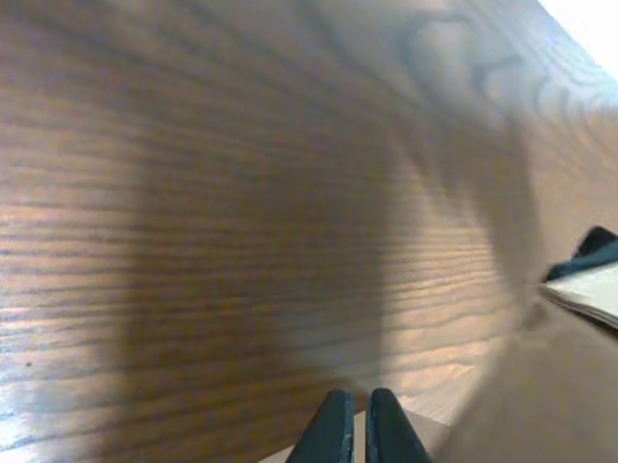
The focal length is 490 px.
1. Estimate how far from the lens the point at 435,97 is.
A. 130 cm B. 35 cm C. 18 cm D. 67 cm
B.
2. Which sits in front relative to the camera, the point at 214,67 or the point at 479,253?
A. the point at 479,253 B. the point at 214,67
B.
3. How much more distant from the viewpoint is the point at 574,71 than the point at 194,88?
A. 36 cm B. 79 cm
A.
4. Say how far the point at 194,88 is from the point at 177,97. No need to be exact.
1 cm.
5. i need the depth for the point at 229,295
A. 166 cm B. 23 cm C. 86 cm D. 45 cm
B.
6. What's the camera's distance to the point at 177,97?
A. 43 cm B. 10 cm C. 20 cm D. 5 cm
C.
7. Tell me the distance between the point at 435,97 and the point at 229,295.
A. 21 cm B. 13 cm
A.
